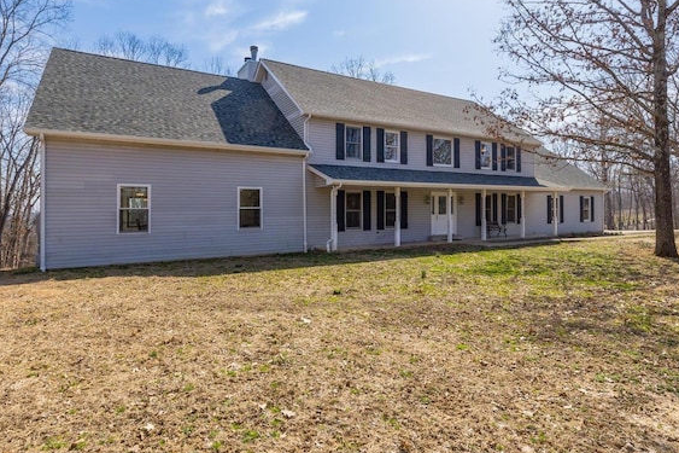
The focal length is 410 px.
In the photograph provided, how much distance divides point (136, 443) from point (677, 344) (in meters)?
5.74

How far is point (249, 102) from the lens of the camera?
15.1m

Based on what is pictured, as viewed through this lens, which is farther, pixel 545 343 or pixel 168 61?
pixel 168 61

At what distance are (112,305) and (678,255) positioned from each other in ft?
49.7

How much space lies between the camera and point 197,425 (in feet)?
9.74

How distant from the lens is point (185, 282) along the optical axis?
28.0ft

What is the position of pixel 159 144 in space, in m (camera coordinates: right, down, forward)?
(-4.93, -2.25, 11.30)

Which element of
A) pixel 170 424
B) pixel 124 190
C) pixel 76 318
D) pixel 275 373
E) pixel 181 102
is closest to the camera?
pixel 170 424

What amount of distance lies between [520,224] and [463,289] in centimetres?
1374

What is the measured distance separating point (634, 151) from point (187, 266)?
39.4ft

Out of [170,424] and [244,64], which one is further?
[244,64]

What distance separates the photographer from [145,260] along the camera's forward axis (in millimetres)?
11354

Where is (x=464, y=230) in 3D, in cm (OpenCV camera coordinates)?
(551, 16, 1823)

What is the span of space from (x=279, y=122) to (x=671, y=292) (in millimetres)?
11800

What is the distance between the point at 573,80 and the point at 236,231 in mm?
9812

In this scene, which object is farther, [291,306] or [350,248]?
[350,248]

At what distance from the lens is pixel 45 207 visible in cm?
994

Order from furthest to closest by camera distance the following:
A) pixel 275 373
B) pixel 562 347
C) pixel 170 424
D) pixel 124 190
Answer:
pixel 124 190, pixel 562 347, pixel 275 373, pixel 170 424

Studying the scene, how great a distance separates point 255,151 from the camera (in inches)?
503

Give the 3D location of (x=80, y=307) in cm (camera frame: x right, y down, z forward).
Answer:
(-402, 125, 640)

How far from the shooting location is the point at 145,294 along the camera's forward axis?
738cm

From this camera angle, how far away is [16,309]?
629 cm

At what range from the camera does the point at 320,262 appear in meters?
11.4
